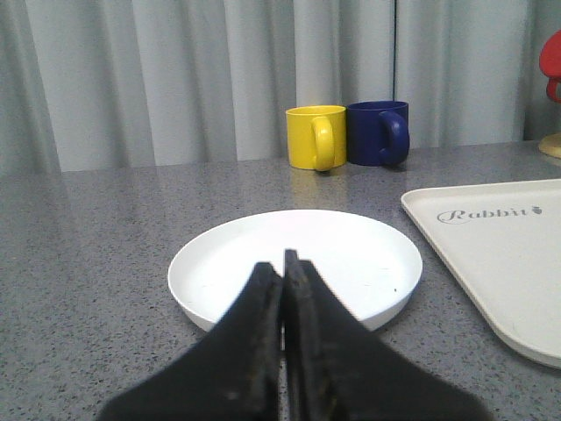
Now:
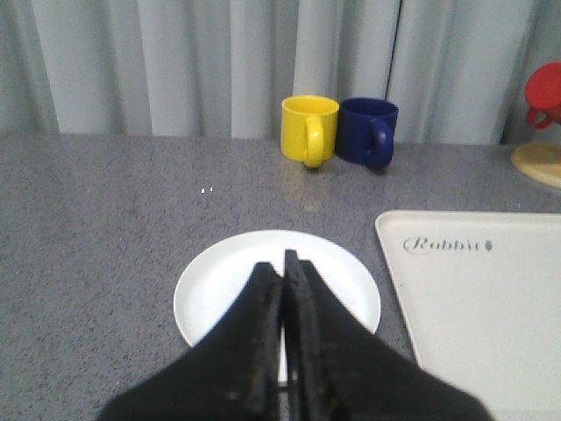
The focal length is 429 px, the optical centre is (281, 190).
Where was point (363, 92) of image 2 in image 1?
[369, 97]
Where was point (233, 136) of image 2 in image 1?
[239, 159]
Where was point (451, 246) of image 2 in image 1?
[494, 215]
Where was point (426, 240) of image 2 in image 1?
[463, 212]
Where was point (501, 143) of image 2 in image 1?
[525, 139]
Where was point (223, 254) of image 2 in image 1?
[230, 239]
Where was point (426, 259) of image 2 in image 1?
[466, 226]
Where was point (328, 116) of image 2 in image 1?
[335, 115]
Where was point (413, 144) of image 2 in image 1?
[430, 148]
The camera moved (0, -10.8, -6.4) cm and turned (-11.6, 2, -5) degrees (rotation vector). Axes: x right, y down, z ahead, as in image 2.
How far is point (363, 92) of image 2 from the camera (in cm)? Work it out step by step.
Same point in image 1: (369, 97)
Lens distortion: small
With the camera's turn undone = (369, 97) rotated by (11.6, -2, 5) degrees = (371, 10)
Shift in y = 10 - 92 = -82 px
Pixels from centre = 10 - 190 = -180 px
Depth = (focal length · move down - pixels from centre · move ahead) / shift = (429 · (-10.8) - (-180) · (-6.4)) / (-82) = (-4633.2 - 1152) / (-82) = -5785.2 / (-82) = 70.6 cm
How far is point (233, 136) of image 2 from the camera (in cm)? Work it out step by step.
Same point in image 1: (239, 159)
Lens distortion: small
With the camera's turn undone = (239, 159) rotated by (11.6, -2, 5) degrees = (229, 64)
Shift in y = 64 - 136 = -72 px
Pixels from centre = 64 - 190 = -126 px
Depth = (focal length · move down - pixels from centre · move ahead) / shift = (429 · (-10.8) - (-126) · (-6.4)) / (-72) = (-4633.2 - 806.4) / (-72) = -5439.6 / (-72) = 75.6 cm
